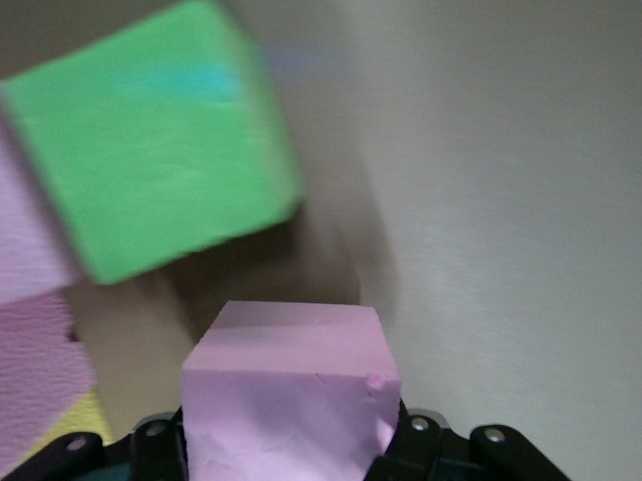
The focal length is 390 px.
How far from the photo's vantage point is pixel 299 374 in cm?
10.8

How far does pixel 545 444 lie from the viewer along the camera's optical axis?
0.634ft

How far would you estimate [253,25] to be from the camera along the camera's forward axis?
0.490 feet

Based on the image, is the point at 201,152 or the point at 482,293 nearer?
the point at 201,152

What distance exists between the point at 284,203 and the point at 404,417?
73mm

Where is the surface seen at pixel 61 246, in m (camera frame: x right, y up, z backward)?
(-0.077, -0.001, -0.113)

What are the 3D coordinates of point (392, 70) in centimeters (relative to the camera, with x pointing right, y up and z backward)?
(2.7, 6.7, -15.2)

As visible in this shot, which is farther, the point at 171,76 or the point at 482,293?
the point at 482,293

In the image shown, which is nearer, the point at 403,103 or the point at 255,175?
the point at 255,175

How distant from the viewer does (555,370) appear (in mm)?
183

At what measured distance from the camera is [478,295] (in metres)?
0.17

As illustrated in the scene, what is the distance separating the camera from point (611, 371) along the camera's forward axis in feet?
0.60

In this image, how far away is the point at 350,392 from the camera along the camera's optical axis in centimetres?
11.0

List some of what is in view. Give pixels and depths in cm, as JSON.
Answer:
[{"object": "pink block", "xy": [290, 395], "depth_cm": 11.0}]

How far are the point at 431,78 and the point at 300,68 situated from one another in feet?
0.17

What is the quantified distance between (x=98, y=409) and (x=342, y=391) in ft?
0.51

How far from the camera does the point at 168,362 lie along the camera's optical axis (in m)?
0.19
